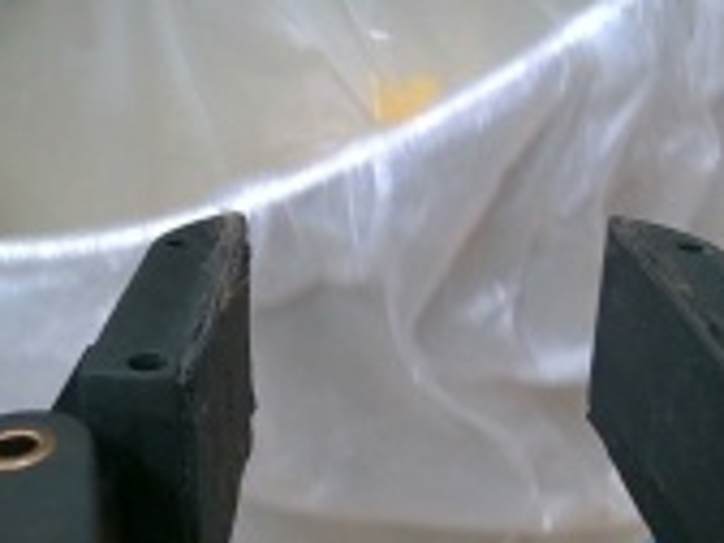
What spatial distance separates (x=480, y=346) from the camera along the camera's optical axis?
14.8 centimetres

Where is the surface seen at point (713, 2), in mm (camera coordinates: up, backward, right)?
(43, -150, 56)

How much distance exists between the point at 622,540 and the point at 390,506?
0.257 feet

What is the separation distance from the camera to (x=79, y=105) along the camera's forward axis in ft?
0.927

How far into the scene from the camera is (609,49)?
0.140m

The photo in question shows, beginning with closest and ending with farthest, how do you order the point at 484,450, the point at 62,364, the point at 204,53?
the point at 62,364
the point at 484,450
the point at 204,53

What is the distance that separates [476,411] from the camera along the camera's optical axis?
0.492 feet

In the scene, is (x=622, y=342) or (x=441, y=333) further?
(x=441, y=333)

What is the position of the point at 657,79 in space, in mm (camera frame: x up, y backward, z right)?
(30, -146, 46)

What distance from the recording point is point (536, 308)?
0.503 feet

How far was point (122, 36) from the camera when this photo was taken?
11.15 inches

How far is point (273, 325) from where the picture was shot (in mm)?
128

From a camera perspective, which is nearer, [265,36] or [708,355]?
[708,355]

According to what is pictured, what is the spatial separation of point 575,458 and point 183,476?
0.350ft

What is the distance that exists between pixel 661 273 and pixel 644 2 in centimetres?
6.9

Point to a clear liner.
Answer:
(450, 243)

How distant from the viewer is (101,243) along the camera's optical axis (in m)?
0.121

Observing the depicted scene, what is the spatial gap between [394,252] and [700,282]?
49 millimetres
